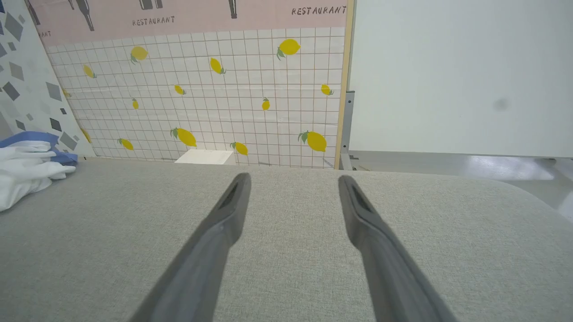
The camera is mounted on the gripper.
Q1. Let me know the depth of the word RESTAURANT at column 319, row 11. A rough figure will do.
A1. 69 centimetres

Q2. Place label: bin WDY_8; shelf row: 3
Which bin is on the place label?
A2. The label gives bin WDY_8.

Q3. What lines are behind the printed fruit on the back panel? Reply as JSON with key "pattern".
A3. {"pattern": "grid"}

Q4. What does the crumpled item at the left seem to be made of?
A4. It seems to be made of soft fabric.

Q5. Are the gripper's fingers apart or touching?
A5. Apart, with nothing between them

Q6. How far apart, point to point, are the word RESTAURANT at column 319, row 11 and the point at column 89, row 105? A rough figure will do.
A6. 108 centimetres

Q7. Let me know the depth of the point at column 45, row 125. A rough figure will do.
A7. 108 centimetres

